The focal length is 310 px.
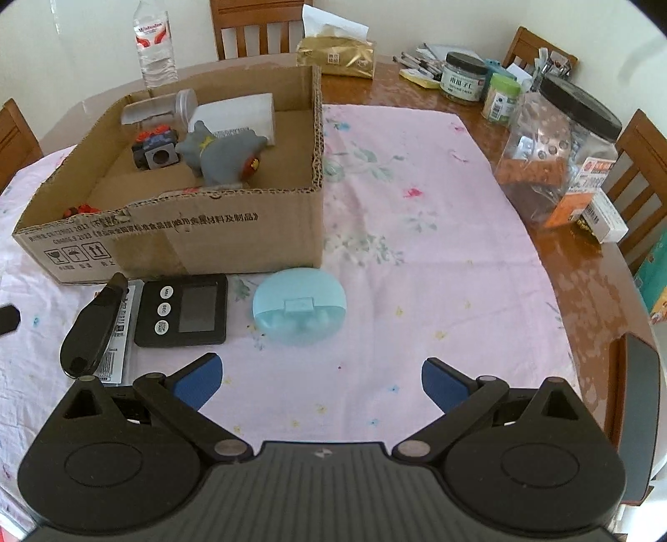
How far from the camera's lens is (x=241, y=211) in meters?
0.164

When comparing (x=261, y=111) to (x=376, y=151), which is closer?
(x=261, y=111)

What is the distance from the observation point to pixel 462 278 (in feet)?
0.737

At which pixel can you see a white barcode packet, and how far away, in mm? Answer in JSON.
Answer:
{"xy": [119, 350], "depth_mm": 178}

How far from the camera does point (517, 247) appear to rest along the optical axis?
243mm

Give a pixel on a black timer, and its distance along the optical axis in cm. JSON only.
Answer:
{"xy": [184, 311], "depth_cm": 19.8}

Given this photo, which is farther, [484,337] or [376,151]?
[376,151]

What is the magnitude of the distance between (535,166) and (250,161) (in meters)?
0.278

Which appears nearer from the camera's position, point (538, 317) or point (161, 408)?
point (161, 408)

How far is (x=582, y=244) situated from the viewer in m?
0.255

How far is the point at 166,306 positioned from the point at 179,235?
2.17 inches

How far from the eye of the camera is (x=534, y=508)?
3.2 cm

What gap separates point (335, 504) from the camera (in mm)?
41

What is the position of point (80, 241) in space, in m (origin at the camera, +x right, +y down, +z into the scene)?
(-0.172, -0.031, 0.169)

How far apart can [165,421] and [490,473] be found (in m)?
0.073

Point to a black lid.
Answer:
[581,107]

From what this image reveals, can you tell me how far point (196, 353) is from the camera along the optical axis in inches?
7.50

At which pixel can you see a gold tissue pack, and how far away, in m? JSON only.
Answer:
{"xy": [337, 56], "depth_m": 0.408}

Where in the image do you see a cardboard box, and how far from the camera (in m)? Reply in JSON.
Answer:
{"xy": [188, 234], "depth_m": 0.176}

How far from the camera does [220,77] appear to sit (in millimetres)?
291

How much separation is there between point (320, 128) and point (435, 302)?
0.148m

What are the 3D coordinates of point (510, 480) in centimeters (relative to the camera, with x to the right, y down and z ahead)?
(3.4, 3.5, 4.1)

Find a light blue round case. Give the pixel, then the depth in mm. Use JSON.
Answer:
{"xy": [299, 311], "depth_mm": 185}
